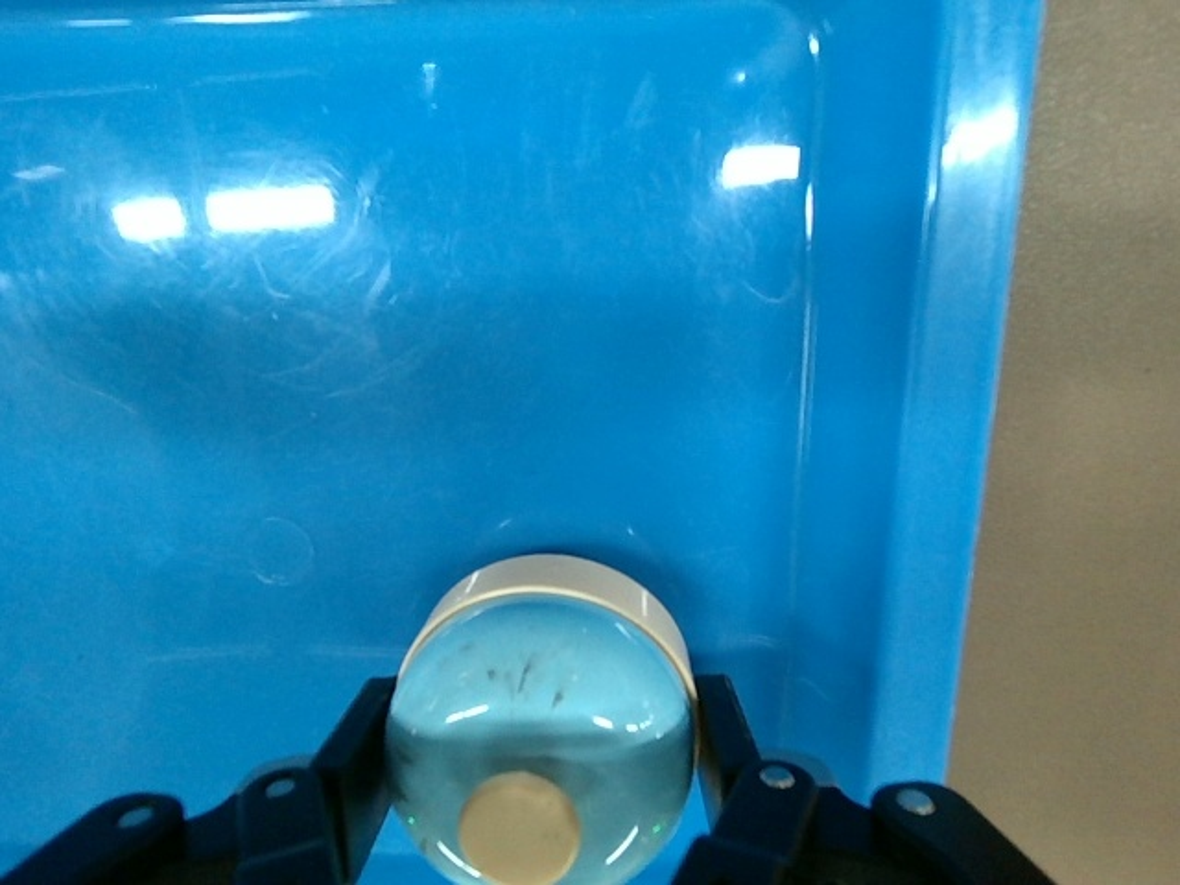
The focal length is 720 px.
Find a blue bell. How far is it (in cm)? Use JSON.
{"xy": [541, 727], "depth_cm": 12.0}
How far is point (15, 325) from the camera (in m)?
0.151
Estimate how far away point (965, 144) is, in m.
0.105
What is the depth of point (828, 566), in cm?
14.1
